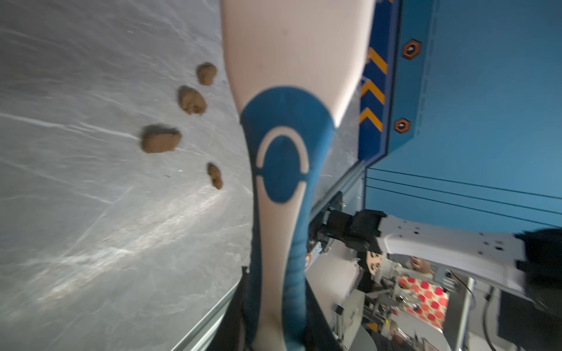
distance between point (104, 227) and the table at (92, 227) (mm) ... 8
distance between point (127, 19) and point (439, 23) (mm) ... 669
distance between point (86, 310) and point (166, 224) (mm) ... 89
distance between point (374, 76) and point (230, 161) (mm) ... 578
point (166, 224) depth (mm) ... 217
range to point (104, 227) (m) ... 0.176
